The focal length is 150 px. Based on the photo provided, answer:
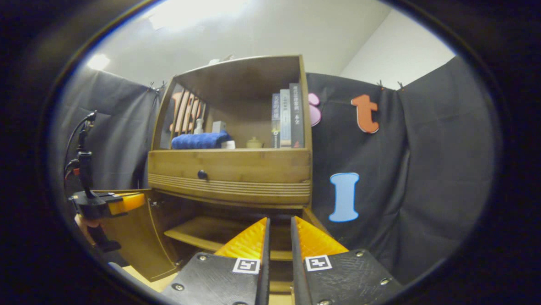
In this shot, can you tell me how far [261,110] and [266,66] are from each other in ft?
1.011

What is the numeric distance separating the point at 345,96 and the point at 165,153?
0.965 meters

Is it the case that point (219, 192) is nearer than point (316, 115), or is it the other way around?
point (219, 192)

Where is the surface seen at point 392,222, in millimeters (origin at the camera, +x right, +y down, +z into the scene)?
(816, 522, 613)

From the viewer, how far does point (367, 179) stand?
2.212 feet

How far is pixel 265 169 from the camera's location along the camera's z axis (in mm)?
330

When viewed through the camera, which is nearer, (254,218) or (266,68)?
(266,68)

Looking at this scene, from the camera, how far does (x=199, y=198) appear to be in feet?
1.193

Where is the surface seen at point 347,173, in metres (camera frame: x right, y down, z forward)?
(0.406, 0.124, 0.694)

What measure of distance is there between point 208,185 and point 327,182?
1.913 ft

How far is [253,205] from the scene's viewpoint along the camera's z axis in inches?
13.35

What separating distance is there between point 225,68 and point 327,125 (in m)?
0.600

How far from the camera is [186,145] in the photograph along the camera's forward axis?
1.285 ft

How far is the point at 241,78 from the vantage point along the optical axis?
55.0cm

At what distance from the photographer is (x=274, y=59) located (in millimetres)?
431

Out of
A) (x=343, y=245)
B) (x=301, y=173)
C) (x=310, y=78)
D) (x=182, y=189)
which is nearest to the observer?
(x=301, y=173)

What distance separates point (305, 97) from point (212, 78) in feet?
1.421

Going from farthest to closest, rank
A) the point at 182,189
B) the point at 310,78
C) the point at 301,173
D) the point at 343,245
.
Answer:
the point at 310,78, the point at 343,245, the point at 182,189, the point at 301,173

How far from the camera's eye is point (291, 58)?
0.423 m

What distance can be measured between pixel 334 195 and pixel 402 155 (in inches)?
22.21

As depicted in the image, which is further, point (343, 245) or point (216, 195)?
point (343, 245)

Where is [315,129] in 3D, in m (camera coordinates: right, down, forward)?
(0.238, -0.143, 0.750)

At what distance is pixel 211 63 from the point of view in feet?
1.627
